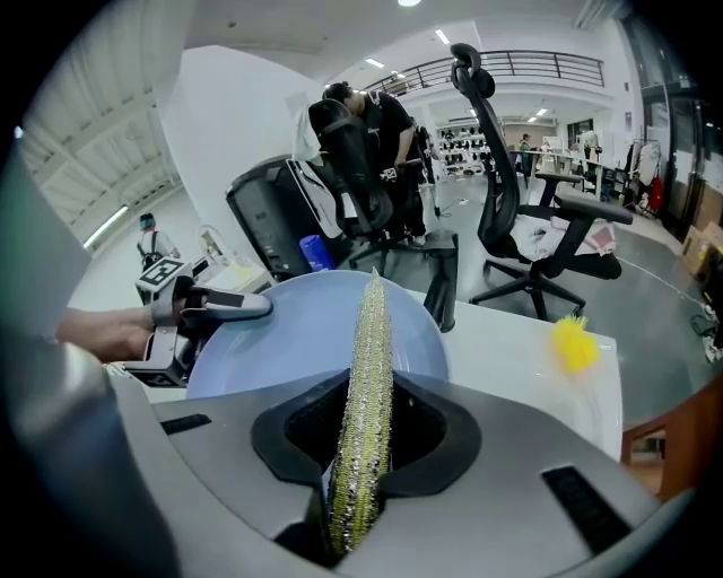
Is the plate located at <281, 338> less than 13 centimetres away from where the picture was taken? No
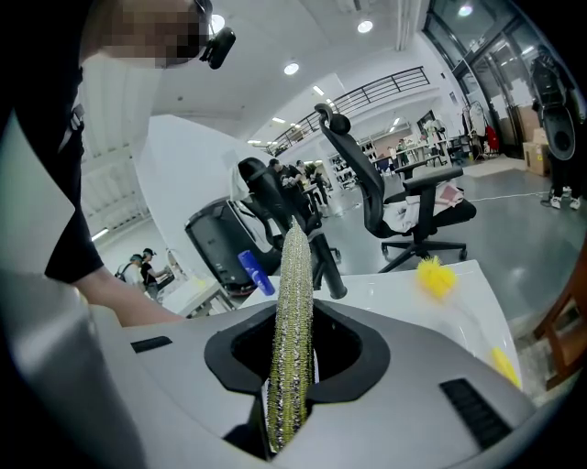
Is the spot at pixel <359, 217> less than 300 centimetres away from where the picture was taken? Yes
